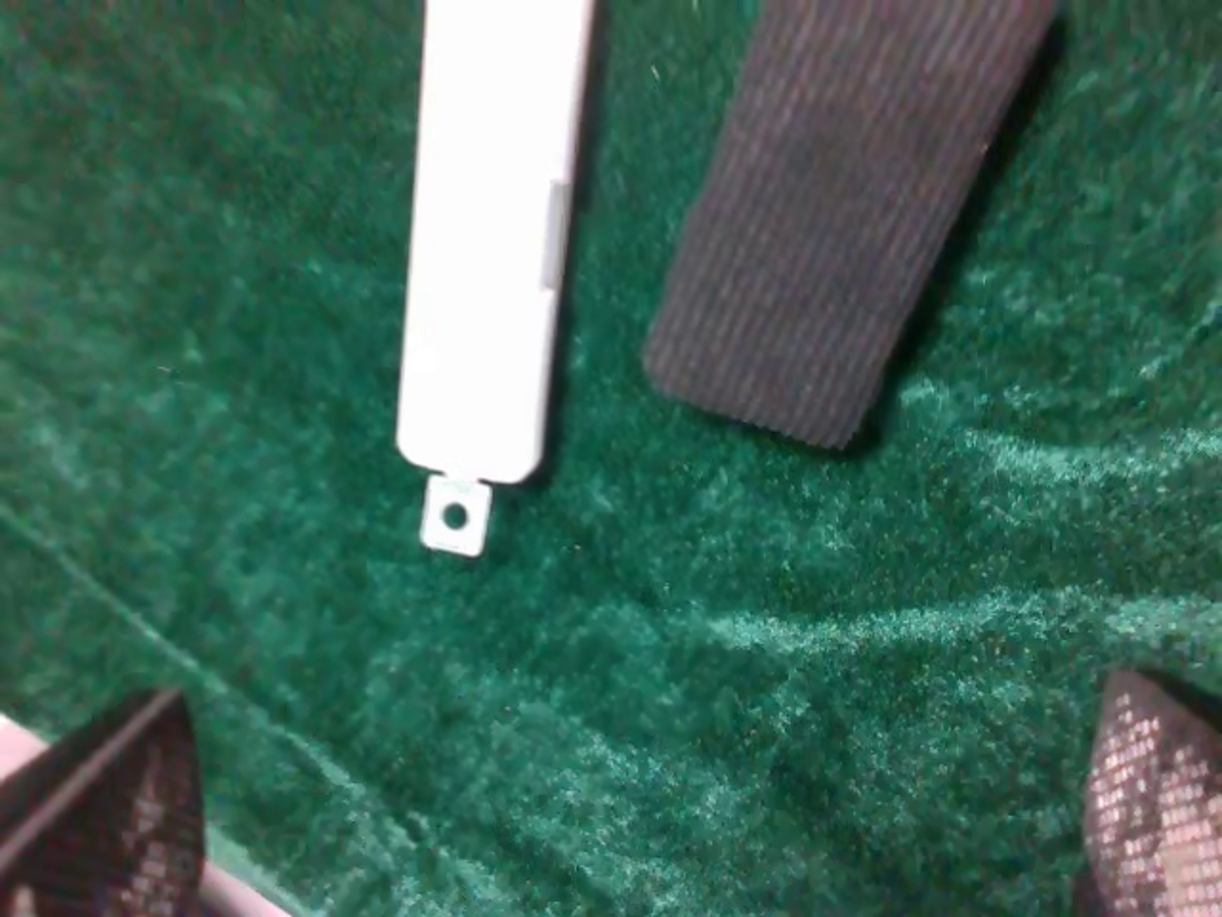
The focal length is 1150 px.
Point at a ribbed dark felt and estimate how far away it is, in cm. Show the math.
Position in the image: (867, 106)
Edges: (718, 148), (947, 228)
Size in pixels = √((947 - 718)² + (228 - 148)²) = 243 px
Real size ≈ 5.1 cm
Depth = focal length × real size / size in pixels = 1150 × 5.1 / 243 = 24.1 cm
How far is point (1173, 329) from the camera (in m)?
0.264
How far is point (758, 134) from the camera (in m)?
0.243
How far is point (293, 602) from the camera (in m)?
0.328
